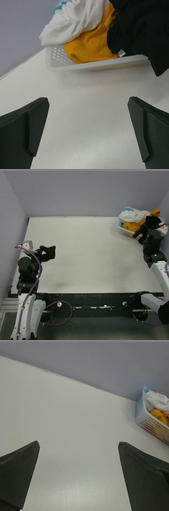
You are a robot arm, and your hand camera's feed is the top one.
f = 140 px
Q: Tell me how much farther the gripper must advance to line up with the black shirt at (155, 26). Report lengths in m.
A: 0.148
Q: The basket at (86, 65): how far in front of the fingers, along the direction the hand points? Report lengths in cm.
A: 16.8
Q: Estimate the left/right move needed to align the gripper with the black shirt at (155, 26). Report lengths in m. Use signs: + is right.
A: 0.112
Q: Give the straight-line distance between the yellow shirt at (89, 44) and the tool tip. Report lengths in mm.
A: 239
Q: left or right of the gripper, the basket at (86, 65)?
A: left
